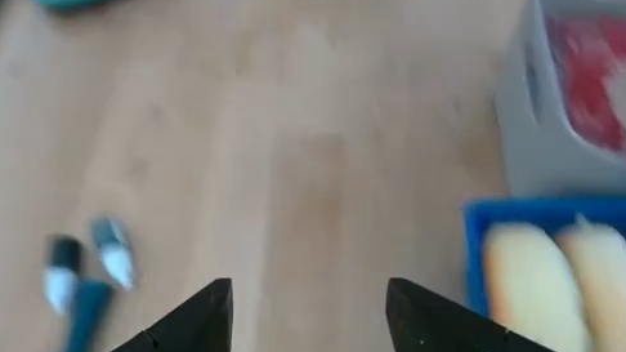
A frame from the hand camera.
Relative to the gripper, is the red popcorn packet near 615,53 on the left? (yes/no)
no

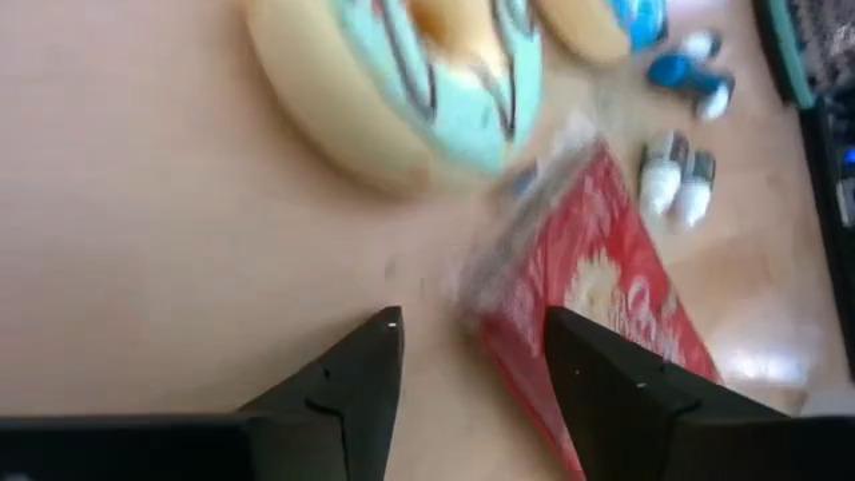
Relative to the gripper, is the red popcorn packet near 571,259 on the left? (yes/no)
no

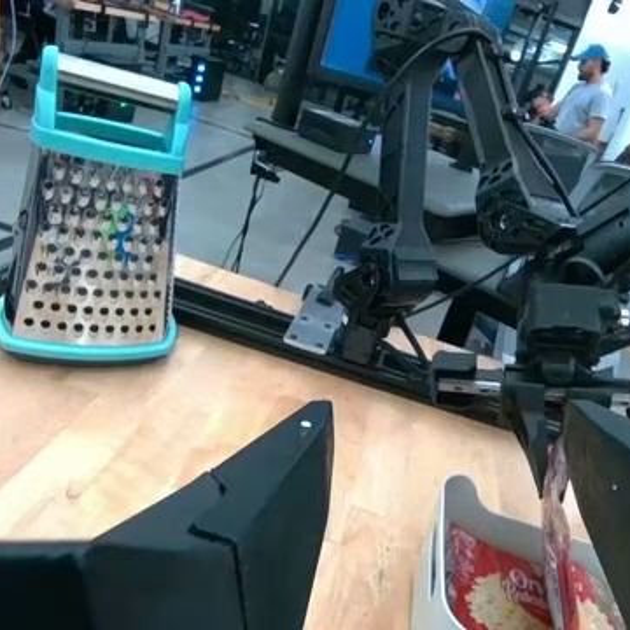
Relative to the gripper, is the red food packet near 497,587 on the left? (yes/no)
no

